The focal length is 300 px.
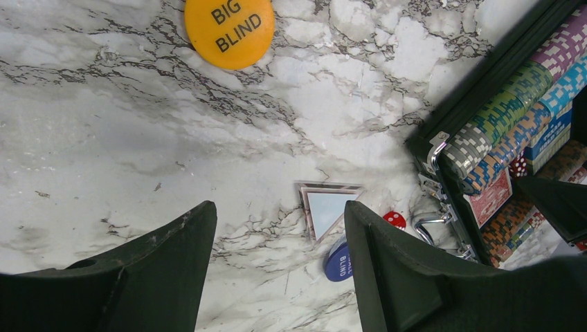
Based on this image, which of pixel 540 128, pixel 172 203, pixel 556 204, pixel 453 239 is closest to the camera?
pixel 172 203

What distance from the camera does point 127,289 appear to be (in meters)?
0.067

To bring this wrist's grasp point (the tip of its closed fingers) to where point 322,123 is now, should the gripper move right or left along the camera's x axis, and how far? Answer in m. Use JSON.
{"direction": "right", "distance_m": 0.027}

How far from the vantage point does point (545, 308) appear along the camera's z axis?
0.037 m

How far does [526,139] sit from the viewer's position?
27.6 centimetres

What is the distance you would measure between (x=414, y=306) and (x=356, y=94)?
0.178 metres

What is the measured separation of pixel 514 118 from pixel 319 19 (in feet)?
0.617

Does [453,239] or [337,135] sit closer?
[337,135]

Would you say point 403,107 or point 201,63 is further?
point 403,107

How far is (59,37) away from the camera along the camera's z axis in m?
0.133

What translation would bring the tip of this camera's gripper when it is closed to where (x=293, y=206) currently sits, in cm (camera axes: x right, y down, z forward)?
(0.5, 1.1, 9.4)

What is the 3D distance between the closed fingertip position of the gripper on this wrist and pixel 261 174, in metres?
0.070

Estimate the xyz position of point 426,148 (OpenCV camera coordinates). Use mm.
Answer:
(108, -18, 248)

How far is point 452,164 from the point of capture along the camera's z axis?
0.811 feet

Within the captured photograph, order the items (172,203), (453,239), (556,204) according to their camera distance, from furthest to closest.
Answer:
1. (453,239)
2. (556,204)
3. (172,203)

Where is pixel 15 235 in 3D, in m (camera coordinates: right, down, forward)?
(-0.151, 0.035, 0.160)

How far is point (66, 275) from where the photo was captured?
5.5 centimetres

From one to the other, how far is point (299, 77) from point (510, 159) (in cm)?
22.3

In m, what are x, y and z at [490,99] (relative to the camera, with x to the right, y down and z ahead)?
(0.163, -0.059, 0.250)

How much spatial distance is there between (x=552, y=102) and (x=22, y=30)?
383mm

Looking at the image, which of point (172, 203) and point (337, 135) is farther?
point (337, 135)

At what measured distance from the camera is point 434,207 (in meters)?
0.342

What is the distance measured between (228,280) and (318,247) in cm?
8.6

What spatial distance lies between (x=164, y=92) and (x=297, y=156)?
0.100 metres

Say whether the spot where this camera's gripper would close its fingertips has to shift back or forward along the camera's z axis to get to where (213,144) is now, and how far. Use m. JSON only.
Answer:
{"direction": "forward", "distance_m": 0.039}

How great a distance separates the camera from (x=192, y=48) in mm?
159

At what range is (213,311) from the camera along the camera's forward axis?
0.835 ft
